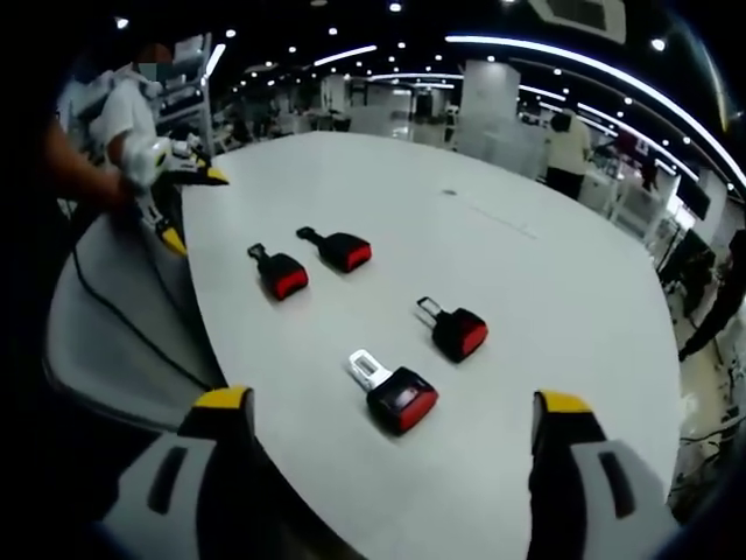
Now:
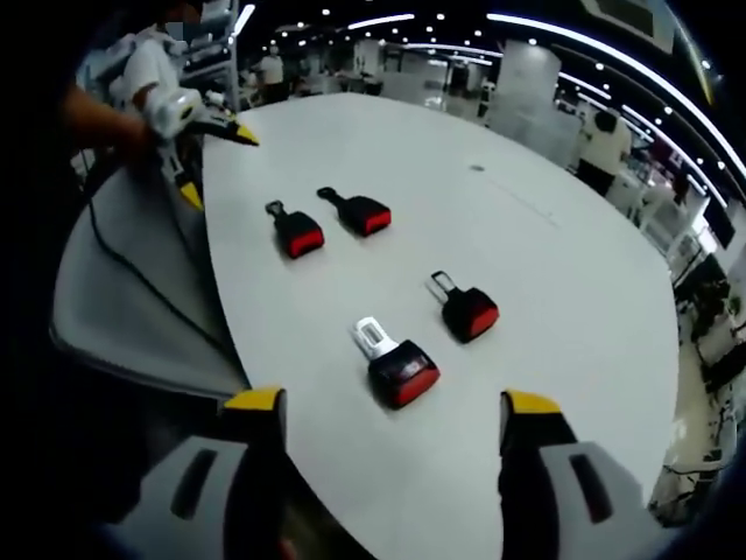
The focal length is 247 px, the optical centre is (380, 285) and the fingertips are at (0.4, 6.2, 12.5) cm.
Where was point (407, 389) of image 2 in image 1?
[408, 414]
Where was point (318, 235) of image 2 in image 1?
[302, 274]
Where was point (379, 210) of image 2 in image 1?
[359, 245]
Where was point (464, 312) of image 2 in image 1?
[454, 333]
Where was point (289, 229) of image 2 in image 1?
[273, 271]
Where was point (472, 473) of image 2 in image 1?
[485, 484]
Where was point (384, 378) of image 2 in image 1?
[383, 407]
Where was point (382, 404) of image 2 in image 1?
[385, 431]
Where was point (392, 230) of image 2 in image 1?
[373, 263]
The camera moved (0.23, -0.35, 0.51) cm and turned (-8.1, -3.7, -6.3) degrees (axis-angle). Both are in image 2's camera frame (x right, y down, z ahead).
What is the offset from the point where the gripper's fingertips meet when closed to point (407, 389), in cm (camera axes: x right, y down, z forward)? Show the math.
In image 1: (408, 414)
Lens distortion: too large to triangulate
Estimated depth ~ 18.8 cm
Right of the camera ~ 2.2 cm
Down from the camera ~ 8.4 cm
From the fingertips = (right, down, depth) - fingertips = (2.2, 8.4, 18.8) - (0.4, 6.2, 12.5) = (1.8, 2.2, 6.3) cm
Would the fingertips close on that exact spot? no
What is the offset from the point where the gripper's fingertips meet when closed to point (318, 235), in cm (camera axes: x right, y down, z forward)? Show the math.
In image 1: (302, 274)
Lens distortion: small
With the camera's turn undone = (302, 274) rotated by (8.1, 3.7, 6.3) degrees = (322, 231)
Disparity in x = 322 - 318 = 4 px, too small to triangulate
Estimated depth ~ 30.0 cm
Right of the camera ~ -7.8 cm
Down from the camera ~ -6.4 cm
From the fingertips = (right, down, depth) - fingertips = (-7.8, -6.4, 30.0) - (0.4, 6.2, 12.5) = (-8.2, -12.6, 17.5) cm
Would the fingertips close on that exact spot? no
